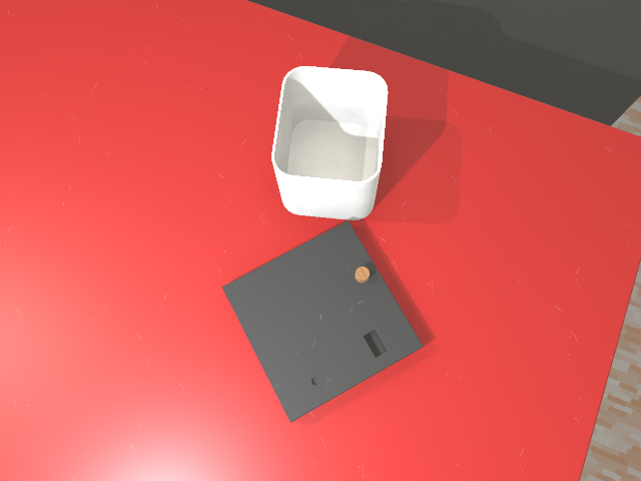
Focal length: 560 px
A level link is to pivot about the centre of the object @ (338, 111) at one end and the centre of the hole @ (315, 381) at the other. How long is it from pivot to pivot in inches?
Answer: 9 inches
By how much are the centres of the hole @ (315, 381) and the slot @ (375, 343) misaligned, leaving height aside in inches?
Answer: 3 inches
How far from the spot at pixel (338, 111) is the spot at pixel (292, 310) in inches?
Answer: 9 inches
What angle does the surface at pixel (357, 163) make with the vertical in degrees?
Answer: 90 degrees
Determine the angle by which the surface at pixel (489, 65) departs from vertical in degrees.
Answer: 0 degrees
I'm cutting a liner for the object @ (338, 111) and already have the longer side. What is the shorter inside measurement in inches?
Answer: 4 inches
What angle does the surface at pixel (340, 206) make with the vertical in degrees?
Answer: 0 degrees
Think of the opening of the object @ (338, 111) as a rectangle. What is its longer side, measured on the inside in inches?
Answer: 4 inches
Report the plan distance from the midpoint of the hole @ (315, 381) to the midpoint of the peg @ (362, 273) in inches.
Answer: 4 inches
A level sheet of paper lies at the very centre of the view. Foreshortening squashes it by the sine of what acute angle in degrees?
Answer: 73 degrees
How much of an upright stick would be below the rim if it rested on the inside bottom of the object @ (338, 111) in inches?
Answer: 4 inches
